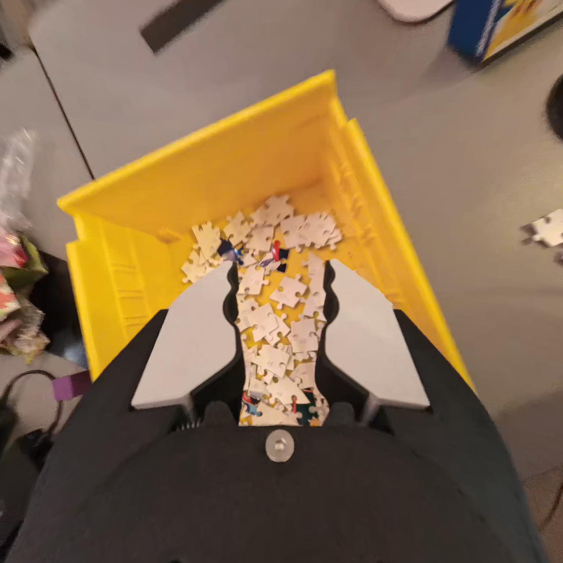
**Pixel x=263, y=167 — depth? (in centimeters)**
Approx. 20.1 cm.

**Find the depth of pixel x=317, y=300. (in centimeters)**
Approx. 22.8 cm.

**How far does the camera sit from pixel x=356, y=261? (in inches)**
Approx. 8.4 in.

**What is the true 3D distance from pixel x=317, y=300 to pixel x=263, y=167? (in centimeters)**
Approx. 12.9 cm.

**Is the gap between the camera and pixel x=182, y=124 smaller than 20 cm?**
No.

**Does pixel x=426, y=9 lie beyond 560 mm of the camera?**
No.

